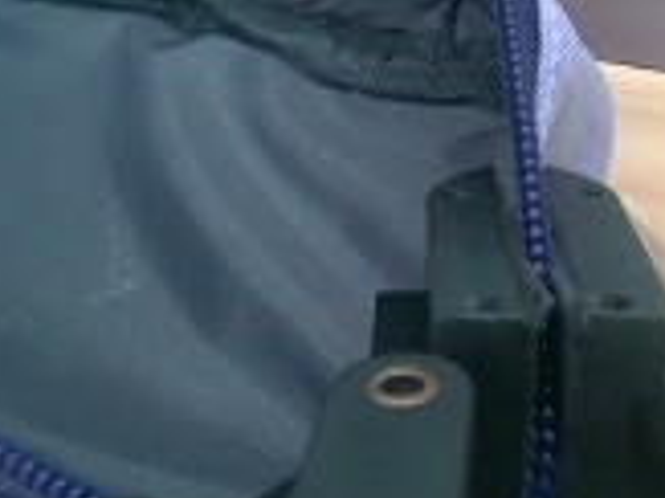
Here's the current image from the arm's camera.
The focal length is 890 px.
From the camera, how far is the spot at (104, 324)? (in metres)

0.120 metres

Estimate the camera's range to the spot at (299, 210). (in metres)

0.134 metres

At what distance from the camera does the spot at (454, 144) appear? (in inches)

5.7 inches

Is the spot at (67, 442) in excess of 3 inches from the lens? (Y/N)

Y

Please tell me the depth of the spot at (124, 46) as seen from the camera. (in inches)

6.8 inches

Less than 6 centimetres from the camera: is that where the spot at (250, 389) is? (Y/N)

N

